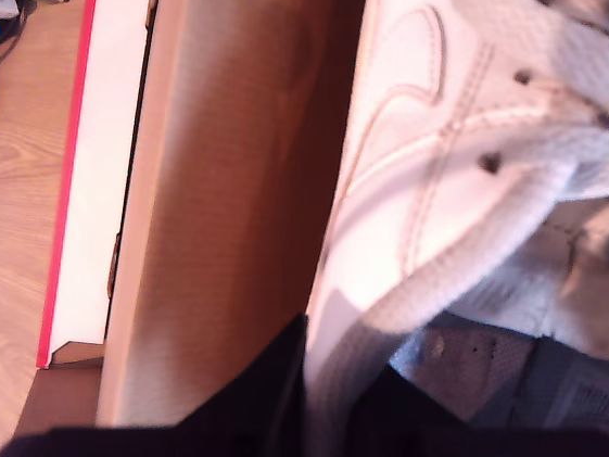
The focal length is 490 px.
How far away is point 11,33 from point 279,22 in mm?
393

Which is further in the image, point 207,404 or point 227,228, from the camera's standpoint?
point 227,228

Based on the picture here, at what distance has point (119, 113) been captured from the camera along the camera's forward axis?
31.9 cm

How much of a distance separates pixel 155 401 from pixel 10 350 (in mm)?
344

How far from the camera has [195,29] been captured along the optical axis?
0.483 ft

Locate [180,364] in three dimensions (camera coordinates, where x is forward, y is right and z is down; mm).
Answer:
(172, -43, 47)

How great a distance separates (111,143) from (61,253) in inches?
3.15

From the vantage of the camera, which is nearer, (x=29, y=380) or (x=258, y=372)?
(x=258, y=372)

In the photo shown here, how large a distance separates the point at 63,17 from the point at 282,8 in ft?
1.103

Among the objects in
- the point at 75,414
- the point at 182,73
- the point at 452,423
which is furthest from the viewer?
the point at 75,414

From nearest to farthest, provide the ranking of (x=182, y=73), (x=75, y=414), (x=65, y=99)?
(x=182, y=73) < (x=75, y=414) < (x=65, y=99)

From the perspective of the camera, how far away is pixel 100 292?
338 mm

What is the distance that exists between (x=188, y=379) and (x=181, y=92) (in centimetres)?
9.8

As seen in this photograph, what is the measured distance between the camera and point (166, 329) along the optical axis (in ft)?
0.540

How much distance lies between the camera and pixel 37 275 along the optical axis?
1.383 feet

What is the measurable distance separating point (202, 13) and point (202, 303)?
0.094m

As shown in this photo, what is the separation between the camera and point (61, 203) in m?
0.324

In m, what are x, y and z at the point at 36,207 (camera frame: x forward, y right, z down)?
(0.428, -0.229, -0.018)

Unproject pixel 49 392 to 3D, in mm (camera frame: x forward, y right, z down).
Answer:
(304, -154, 99)

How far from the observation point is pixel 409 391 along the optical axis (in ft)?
0.293

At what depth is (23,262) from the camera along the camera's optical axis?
43.6 cm

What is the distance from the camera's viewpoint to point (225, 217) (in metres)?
0.171

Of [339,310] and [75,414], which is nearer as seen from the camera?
[339,310]
